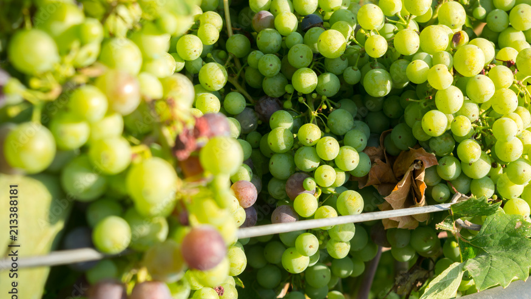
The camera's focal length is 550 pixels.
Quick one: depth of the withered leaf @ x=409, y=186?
11.9 inches
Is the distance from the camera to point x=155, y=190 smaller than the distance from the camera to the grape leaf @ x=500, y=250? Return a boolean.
true
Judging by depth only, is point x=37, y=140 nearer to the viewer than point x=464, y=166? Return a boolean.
true
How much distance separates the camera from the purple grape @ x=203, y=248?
7.0 inches
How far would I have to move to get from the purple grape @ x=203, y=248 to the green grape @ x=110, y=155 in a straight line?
1.6 inches
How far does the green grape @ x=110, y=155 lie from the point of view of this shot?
6.9 inches
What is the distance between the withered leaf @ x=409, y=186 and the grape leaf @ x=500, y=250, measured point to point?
2.2 inches
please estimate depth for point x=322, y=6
12.3 inches
